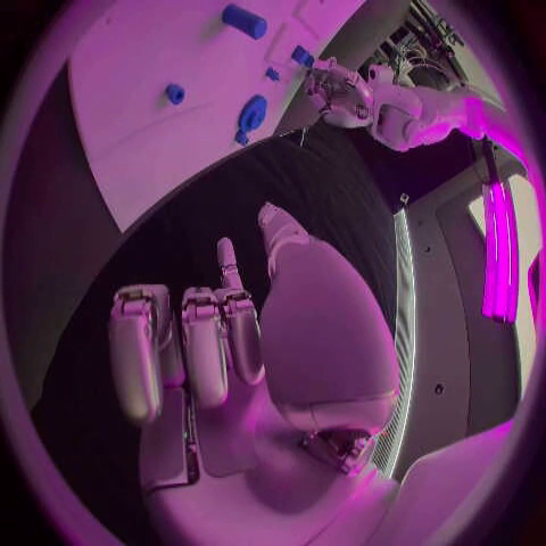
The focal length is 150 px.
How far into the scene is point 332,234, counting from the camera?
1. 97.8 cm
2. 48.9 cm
1
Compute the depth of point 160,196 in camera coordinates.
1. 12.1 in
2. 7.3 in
2
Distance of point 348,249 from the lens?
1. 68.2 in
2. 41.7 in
2
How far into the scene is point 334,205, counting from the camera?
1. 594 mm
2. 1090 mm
2
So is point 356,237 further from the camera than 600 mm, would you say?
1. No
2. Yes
2
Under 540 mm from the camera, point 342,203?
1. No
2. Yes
1
